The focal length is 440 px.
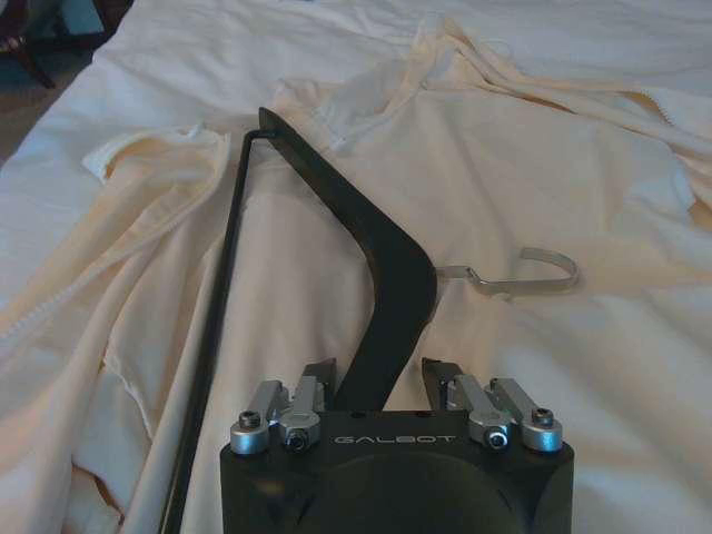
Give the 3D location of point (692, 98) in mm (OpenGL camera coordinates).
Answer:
(302, 157, -392)

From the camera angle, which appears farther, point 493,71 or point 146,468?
point 493,71

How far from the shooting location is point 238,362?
220 millimetres

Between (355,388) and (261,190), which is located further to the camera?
(261,190)

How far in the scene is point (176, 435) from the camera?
0.19 meters

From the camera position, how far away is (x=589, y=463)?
18.7 cm

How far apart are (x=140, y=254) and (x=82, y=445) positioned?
121 mm

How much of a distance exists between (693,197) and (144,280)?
35.5 cm

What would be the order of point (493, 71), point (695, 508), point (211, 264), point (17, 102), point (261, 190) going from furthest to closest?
point (17, 102)
point (493, 71)
point (261, 190)
point (211, 264)
point (695, 508)

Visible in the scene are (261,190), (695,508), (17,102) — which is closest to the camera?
(695,508)

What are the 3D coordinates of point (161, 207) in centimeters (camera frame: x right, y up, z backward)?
(-13.6, 4.5, -30.3)

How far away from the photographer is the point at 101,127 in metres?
0.45

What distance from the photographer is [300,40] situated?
24.13 inches

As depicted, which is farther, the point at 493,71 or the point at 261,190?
the point at 493,71

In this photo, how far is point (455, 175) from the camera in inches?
13.62

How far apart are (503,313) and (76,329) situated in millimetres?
229

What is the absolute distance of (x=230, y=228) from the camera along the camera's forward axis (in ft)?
0.98

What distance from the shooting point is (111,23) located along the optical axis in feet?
8.05

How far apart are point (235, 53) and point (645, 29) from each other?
0.56 metres

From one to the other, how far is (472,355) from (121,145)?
0.31m

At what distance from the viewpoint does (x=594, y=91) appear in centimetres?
39.1

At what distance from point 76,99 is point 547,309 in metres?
0.55

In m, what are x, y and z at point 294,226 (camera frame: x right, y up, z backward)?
(-0.043, 0.032, -0.301)
